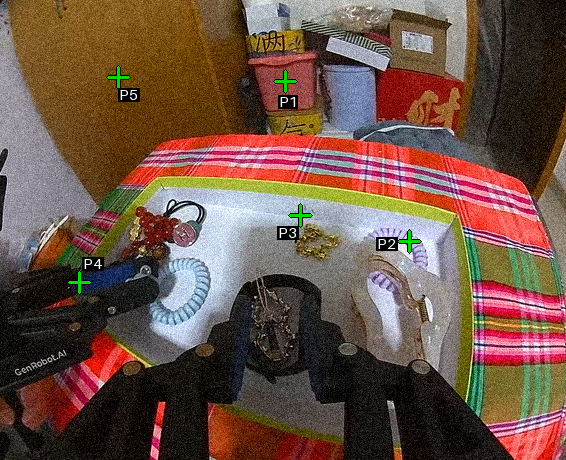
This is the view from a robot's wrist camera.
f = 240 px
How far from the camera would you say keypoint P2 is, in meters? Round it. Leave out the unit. 0.17
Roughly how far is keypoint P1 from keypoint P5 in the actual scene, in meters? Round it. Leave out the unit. 0.53
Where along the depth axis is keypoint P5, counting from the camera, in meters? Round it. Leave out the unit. 0.47
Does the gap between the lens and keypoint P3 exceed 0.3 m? no
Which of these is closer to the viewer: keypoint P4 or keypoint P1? keypoint P4
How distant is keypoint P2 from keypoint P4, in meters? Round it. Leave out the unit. 0.25
